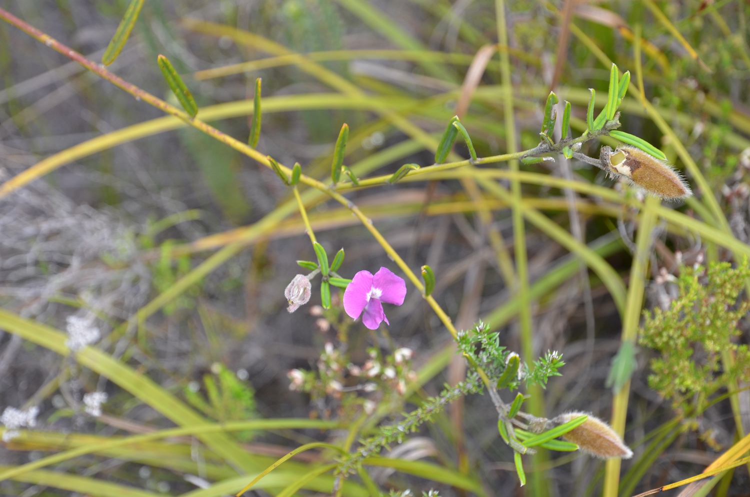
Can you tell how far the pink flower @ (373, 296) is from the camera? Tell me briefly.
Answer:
From the viewpoint of this photo, the pink flower @ (373, 296) is 13.7 centimetres away.
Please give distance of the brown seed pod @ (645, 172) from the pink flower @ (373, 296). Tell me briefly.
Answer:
Between the brown seed pod @ (645, 172) and the pink flower @ (373, 296), the distance is 6.7 centimetres.
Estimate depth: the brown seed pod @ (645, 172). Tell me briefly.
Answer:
From the lens, the brown seed pod @ (645, 172) is about 11.6 centimetres away.
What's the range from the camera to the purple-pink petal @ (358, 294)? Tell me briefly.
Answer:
Looking through the camera, the purple-pink petal @ (358, 294) is about 13.0 centimetres away.
